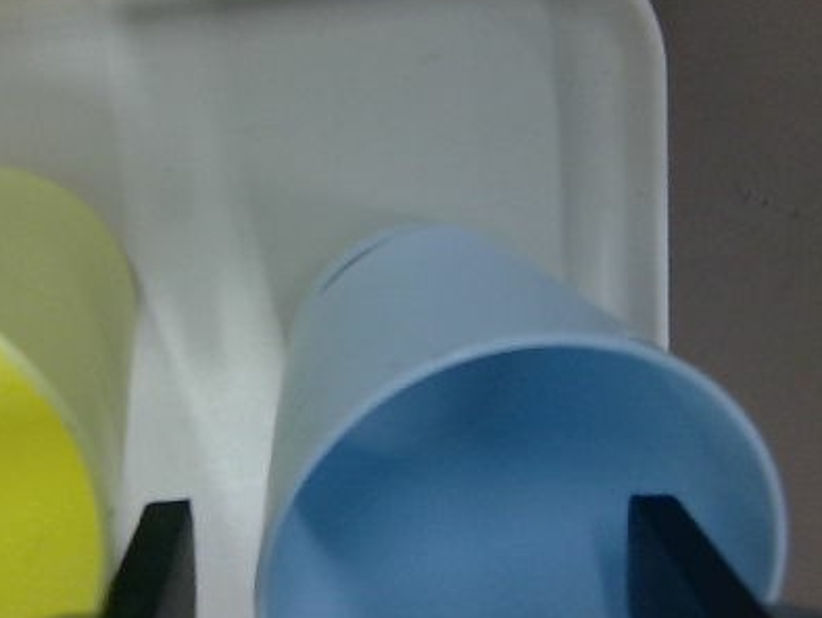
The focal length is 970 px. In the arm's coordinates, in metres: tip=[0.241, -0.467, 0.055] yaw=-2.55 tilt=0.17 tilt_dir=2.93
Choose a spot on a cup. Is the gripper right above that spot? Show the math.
Cup: at (474, 422)
Where the gripper would land: (356, 381)
Error right in the image ≈ 0.025 m
Error up in the image ≈ -0.007 m
Image right, in the arm's axes = (cos(yaw), sin(yaw)) = (cos(-2.55), sin(-2.55)) = (-0.830, -0.558)
Image up, in the arm's axes = (-sin(yaw), cos(yaw)) = (0.558, -0.830)
Move = error right × image right + error up × image up = 0.025 × (-0.830, -0.558) + (-0.007) × (0.558, -0.830) = (-0.025, -0.008) m
New position = tip + move = (0.241, -0.467) + (-0.025, -0.008) = (0.216, -0.475) m
Length of the move = √((-0.025)² + (-0.008)²) = 0.026 m
Lined up (within 0.02 m)? 0.026 ≥ 0.02, so no
